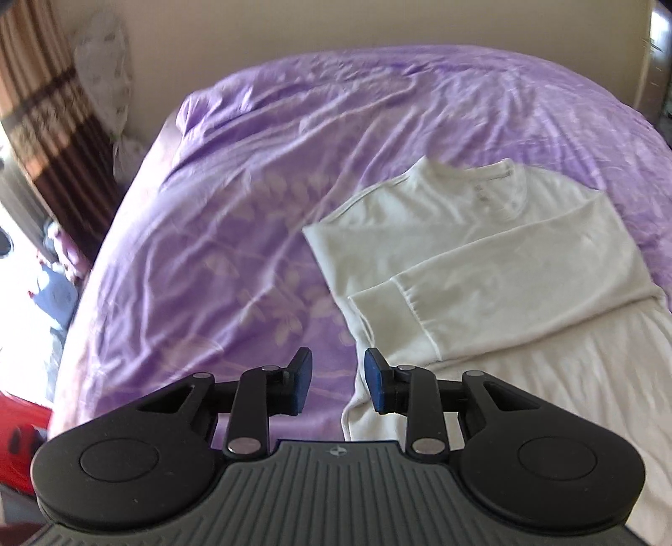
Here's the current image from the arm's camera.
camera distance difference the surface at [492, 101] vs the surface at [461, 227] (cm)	22.9
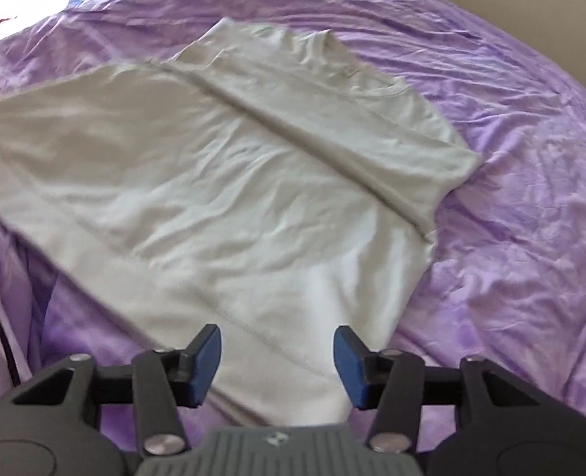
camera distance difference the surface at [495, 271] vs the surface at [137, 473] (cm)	38.5
